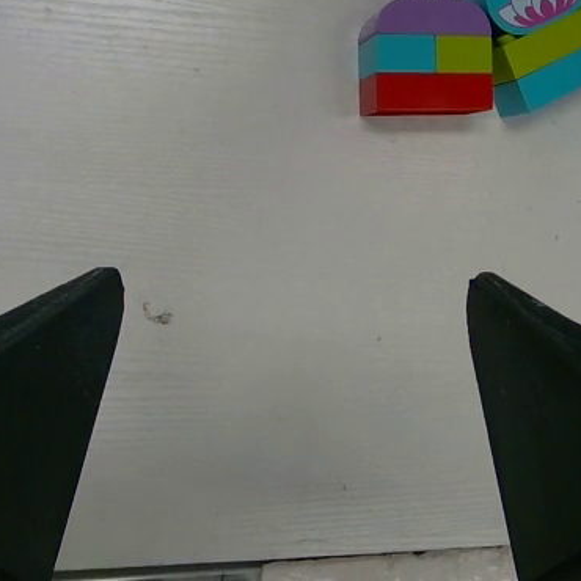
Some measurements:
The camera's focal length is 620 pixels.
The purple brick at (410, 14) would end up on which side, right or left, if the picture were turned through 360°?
right

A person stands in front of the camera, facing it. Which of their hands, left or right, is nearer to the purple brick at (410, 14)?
left

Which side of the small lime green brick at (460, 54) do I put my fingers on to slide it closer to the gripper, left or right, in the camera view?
right

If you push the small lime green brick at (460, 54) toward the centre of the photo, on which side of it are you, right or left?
right

